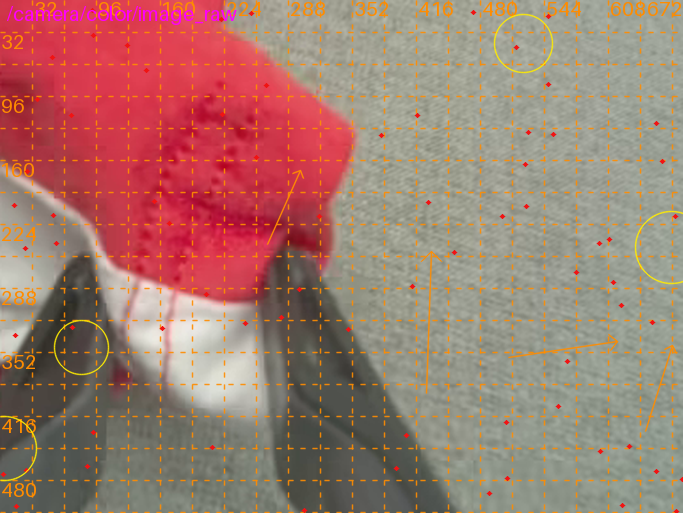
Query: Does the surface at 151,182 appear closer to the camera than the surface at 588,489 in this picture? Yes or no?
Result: Yes.
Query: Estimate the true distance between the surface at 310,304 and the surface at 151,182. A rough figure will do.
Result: Roughly 1 inch in a straight line.
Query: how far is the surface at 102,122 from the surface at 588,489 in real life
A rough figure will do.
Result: Just about 4 inches.
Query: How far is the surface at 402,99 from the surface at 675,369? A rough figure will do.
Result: The distance is about 3 inches.
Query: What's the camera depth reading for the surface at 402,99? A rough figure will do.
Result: About 7 inches from the camera.
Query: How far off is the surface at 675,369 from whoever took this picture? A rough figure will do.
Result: 6 inches, roughly.
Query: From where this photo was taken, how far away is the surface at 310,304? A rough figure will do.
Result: 4 inches, roughly.
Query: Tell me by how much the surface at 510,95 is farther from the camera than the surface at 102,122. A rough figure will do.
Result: It's 3 inches deeper.
